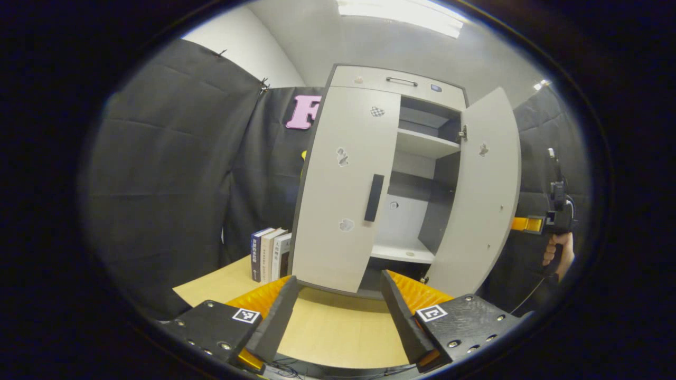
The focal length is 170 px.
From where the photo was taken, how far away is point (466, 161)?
1.380 feet

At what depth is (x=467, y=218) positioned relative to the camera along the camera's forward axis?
380 mm

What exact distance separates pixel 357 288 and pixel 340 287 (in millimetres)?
63

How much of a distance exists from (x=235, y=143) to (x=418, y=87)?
45.07 inches

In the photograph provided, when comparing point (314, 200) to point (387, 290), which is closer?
point (387, 290)

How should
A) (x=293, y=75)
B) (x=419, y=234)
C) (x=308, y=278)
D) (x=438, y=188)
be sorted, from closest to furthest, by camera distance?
(x=308, y=278) → (x=438, y=188) → (x=419, y=234) → (x=293, y=75)

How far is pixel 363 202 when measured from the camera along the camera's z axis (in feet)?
1.670

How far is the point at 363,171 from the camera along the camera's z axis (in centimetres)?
50.6

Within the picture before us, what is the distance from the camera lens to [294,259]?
0.559m

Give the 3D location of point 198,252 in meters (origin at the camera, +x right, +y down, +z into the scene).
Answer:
(-0.901, 0.445, 0.762)

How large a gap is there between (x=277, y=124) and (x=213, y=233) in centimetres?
97.0

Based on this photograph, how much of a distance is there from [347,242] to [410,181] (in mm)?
486

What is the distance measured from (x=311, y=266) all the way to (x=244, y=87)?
4.548 feet

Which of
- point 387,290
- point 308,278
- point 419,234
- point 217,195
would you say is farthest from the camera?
point 217,195

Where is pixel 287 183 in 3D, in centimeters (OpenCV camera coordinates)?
(-32.0, -6.4, 105.4)

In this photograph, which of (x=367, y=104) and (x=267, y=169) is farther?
(x=267, y=169)

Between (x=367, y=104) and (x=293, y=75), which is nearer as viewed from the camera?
(x=367, y=104)

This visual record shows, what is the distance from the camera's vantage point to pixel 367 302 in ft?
2.041

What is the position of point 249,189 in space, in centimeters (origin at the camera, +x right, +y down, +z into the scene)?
(-60.0, -1.8, 104.7)

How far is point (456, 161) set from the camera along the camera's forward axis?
514 millimetres

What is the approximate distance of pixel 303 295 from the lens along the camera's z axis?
2.054ft

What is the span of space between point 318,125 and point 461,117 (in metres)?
0.539

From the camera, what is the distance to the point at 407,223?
0.799 meters
